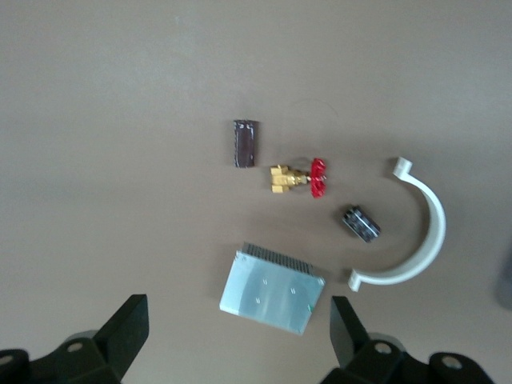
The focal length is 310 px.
<question>What's the left-right separation from the fingertips to the electrolytic capacitor?</question>
<answer>Probably 14.9 centimetres right.</answer>
<question>How far from the camera would you say the electrolytic capacitor is?</question>
<answer>Depth: 41.9 centimetres.</answer>
